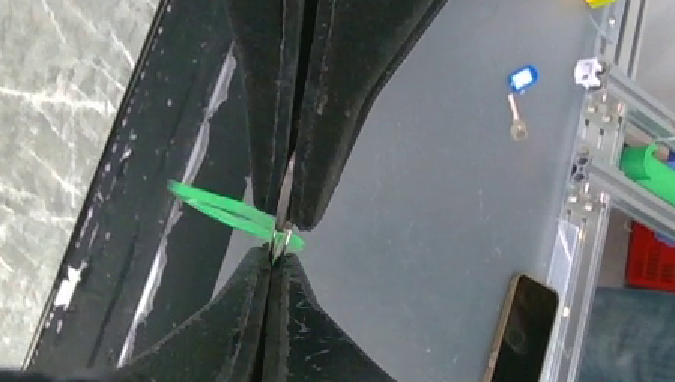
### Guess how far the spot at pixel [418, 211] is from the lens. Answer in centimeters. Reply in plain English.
The estimated depth of the spot at pixel [418, 211] from the camera is 65.8 cm.

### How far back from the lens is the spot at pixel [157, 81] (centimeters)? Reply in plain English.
The spot at pixel [157, 81] appears at a camera distance of 52.1 cm.

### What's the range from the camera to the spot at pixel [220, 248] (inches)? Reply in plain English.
Relative to the camera, the spot at pixel [220, 248] sits at a depth of 21.2 in.

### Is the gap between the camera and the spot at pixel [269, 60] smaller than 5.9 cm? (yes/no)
no

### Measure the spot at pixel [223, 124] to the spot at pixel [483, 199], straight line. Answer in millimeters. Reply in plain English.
Between the spot at pixel [223, 124] and the spot at pixel [483, 199], the distance is 307 mm.

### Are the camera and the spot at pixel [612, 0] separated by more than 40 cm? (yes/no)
yes

